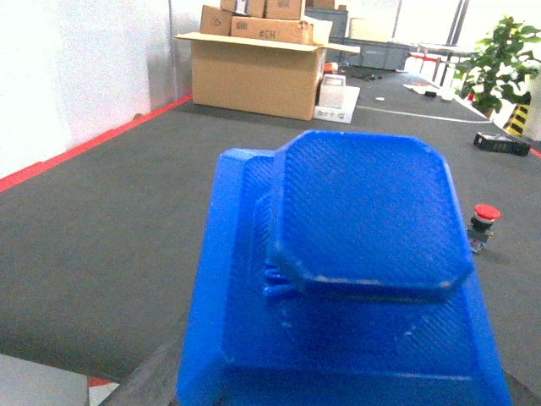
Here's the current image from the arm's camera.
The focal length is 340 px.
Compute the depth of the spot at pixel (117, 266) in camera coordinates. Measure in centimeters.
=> 49.5 cm
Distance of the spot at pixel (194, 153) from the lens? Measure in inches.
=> 35.7 in
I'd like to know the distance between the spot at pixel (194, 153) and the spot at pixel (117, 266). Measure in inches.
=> 18.6 in
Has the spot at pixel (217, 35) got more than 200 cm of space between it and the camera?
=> no
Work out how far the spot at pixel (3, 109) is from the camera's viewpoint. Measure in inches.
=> 27.1 in
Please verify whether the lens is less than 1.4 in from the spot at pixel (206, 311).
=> no
